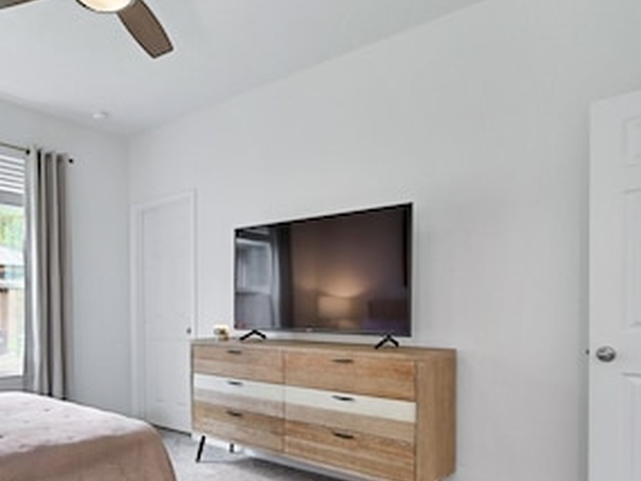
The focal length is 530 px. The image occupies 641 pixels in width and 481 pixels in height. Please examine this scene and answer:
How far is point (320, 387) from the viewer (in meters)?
3.00

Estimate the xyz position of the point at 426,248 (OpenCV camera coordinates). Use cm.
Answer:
(55, 8, 334)

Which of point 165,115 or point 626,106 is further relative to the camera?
point 165,115

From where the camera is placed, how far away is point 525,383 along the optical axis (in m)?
2.98

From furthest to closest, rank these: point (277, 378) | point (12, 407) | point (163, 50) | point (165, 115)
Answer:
point (165, 115), point (277, 378), point (163, 50), point (12, 407)

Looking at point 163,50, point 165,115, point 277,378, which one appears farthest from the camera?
point 165,115

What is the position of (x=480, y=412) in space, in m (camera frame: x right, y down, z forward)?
(0.81, 0.96, 3.06)

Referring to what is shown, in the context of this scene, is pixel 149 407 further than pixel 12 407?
Yes

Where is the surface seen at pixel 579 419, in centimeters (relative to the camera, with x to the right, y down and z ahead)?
(118, 89, 284)

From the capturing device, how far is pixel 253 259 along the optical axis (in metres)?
3.74

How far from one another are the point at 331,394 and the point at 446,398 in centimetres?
59

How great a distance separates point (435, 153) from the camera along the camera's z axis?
11.1 ft

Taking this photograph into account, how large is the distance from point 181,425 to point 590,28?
3.73 metres

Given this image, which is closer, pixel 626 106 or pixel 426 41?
pixel 626 106

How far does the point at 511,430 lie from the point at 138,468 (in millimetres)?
1971

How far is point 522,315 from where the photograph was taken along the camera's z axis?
3037 millimetres

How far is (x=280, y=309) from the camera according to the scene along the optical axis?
3540 millimetres

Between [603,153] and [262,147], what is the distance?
210 cm

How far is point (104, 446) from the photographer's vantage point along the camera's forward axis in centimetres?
184

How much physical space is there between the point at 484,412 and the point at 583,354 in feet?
1.78

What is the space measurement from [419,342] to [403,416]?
24.9 inches

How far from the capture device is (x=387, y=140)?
11.7 ft

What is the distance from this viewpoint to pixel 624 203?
279 cm
